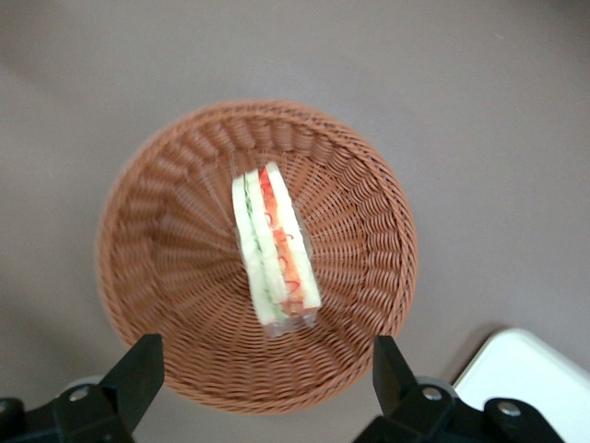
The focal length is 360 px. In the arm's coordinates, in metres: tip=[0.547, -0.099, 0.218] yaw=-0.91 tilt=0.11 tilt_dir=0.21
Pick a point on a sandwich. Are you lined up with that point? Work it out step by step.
Sandwich: at (275, 250)
Spot straight below the gripper: (273, 290)
Offset right in the image ≈ 0.002 m
Offset up in the image ≈ 0.027 m
Image right, in the arm's axes = (cos(yaw), sin(yaw)) = (cos(-0.91), sin(-0.91)) = (0.614, -0.790)
Image up, in the arm's axes = (-sin(yaw), cos(yaw)) = (0.790, 0.614)
Move = offset right * image right + offset up * image up = 0.002 * (0.614, -0.790) + 0.027 * (0.790, 0.614) = (0.023, 0.015) m
Goal = tip + move = (0.547, -0.099) + (0.023, 0.015) = (0.570, -0.084) m
Distance to move = sqrt(0.023^2 + 0.015^2) = 0.027 m
Lined up (within 0.02 m)? 0.027 >= 0.02, so no
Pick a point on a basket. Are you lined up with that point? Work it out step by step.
Basket: at (166, 278)
Spot straight below the gripper: (273, 290)
Offset right in the image ≈ -0.112 m
Offset up in the image ≈ -0.013 m (as if seen from straight overhead; perspective puts the point's pixel above the landing spot)
Image right, in the arm's axes = (cos(yaw), sin(yaw)) = (cos(-0.91), sin(-0.91)) = (0.614, -0.790)
Image up, in the arm's axes = (-sin(yaw), cos(yaw)) = (0.790, 0.614)
Move = offset right * image right + offset up * image up = -0.112 * (0.614, -0.790) + (-0.013) * (0.790, 0.614) = (-0.079, 0.080) m
Goal = tip + move = (0.547, -0.099) + (-0.079, 0.080) = (0.468, -0.019) m
Distance to move = sqrt((-0.079)^2 + 0.080^2) = 0.112 m
Lined up (within 0.02 m)? 0.112 >= 0.02, so no
